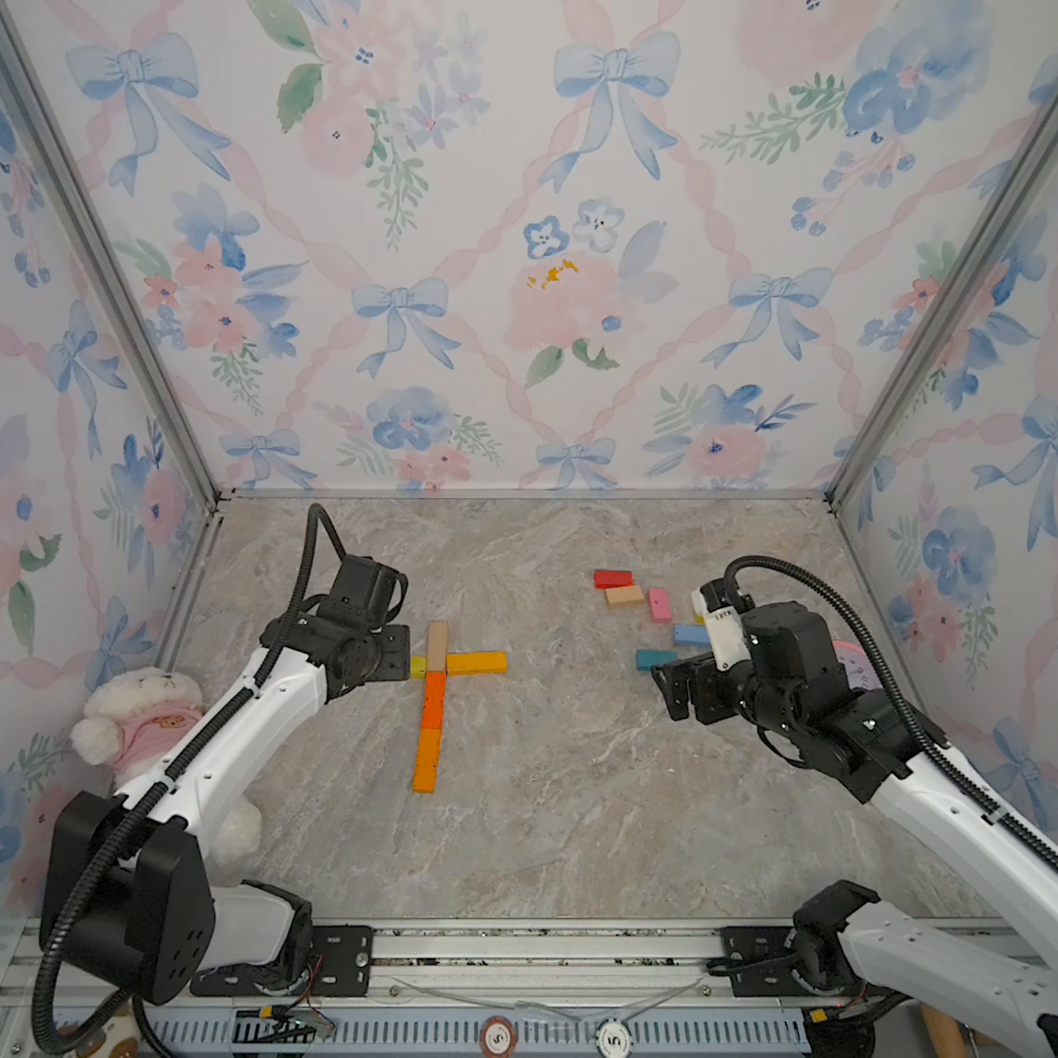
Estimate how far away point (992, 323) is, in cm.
89.6
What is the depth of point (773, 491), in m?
1.260
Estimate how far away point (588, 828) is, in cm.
85.4
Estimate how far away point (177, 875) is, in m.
0.402
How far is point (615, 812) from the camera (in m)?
0.869
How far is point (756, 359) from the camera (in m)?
1.047
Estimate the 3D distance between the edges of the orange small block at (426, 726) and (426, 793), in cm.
8.8
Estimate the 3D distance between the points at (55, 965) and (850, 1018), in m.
0.790
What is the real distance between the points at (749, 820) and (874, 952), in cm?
25.7
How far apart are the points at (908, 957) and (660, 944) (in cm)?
27.9
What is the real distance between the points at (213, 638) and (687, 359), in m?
0.869
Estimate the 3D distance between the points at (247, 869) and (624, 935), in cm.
46.8
